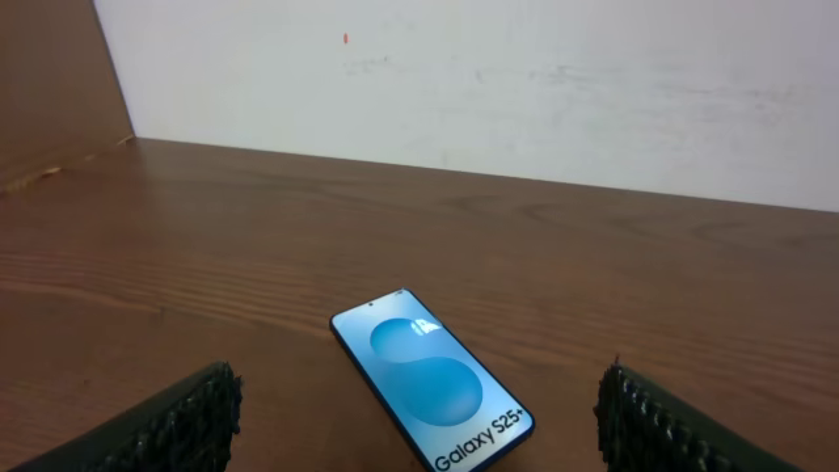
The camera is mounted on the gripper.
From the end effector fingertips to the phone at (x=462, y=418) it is 193 mm.
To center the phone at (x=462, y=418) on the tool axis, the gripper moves 25 mm to the right and 150 mm down.
